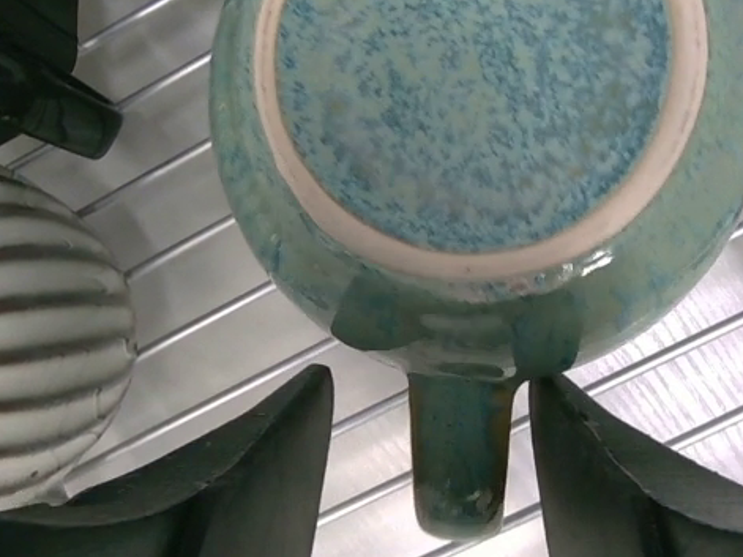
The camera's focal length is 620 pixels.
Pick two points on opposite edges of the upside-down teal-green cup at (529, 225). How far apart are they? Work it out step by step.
True size ≈ 8.1 cm
Edge pixels: (240, 225), (732, 225)
Size in pixels = 732 - 240 = 492 px
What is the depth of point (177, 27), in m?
0.209
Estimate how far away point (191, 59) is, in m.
0.210
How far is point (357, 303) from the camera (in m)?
0.102
